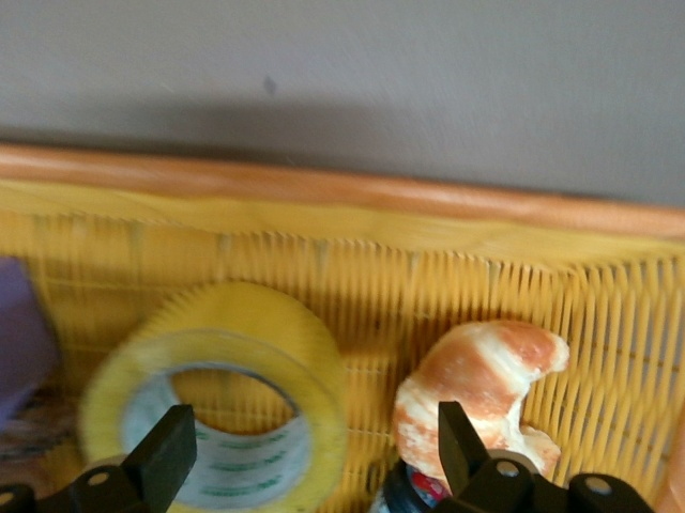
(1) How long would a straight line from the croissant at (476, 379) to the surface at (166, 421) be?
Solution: 4.9 in.
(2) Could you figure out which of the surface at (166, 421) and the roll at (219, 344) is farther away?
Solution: The roll at (219, 344).
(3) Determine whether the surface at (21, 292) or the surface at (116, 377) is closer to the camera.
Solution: The surface at (116, 377).
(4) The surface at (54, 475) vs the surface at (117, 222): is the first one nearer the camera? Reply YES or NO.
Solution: NO.
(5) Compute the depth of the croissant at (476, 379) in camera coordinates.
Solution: 7.1 in.
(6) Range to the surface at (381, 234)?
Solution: 6.9 in.
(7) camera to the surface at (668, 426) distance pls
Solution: 6.8 in.
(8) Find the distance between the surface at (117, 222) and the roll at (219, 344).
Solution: 3.2 in.
